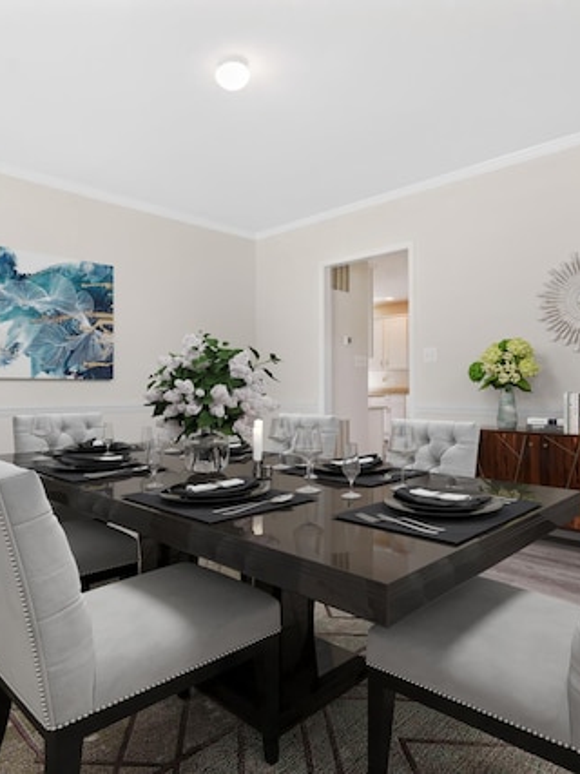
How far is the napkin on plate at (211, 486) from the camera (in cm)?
157.4
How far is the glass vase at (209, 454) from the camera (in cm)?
195.2
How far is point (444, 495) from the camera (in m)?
1.447
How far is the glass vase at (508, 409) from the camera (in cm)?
356.2
